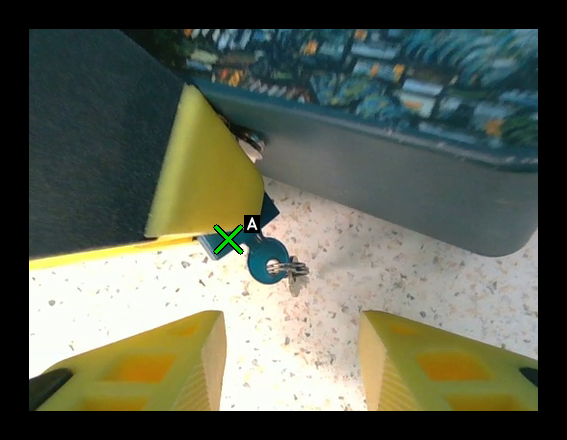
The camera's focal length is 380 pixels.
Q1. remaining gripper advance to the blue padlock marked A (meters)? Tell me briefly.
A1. 0.028 metres ahead.

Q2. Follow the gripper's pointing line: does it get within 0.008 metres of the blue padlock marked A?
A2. No.

